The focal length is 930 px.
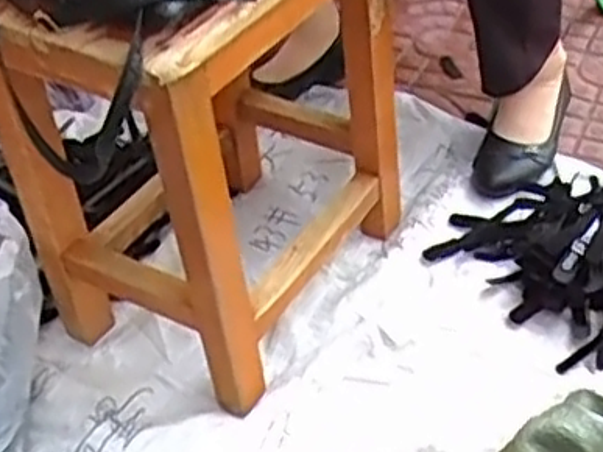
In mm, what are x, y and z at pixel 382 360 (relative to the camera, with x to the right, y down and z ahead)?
(77, 128, 887)

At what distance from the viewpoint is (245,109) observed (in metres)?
1.037

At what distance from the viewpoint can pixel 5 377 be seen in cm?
80.5

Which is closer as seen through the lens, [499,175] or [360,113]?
[360,113]

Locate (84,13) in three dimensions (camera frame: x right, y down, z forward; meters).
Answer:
(-0.155, -0.153, 0.671)

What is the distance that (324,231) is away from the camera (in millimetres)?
926

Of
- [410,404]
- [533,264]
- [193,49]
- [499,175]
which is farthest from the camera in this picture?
[499,175]

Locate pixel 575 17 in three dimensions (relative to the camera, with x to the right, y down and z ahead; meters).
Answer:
(0.403, -0.305, 1.343)

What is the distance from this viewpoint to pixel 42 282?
942 millimetres

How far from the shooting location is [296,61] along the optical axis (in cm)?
120.2

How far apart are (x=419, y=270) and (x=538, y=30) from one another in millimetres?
289

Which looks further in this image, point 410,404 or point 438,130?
point 438,130

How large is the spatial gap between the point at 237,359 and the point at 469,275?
0.279m

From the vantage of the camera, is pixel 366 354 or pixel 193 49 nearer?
pixel 193 49

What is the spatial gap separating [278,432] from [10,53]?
385 mm

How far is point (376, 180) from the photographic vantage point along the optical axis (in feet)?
3.201

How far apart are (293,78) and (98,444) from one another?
22.06 inches

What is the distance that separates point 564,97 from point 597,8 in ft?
0.965

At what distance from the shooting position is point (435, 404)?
843 millimetres

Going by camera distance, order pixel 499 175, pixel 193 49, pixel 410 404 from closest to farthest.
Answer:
pixel 193 49, pixel 410 404, pixel 499 175

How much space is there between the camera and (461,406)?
33.05 inches

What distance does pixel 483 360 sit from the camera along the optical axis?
881 mm

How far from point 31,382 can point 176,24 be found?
38.9 centimetres
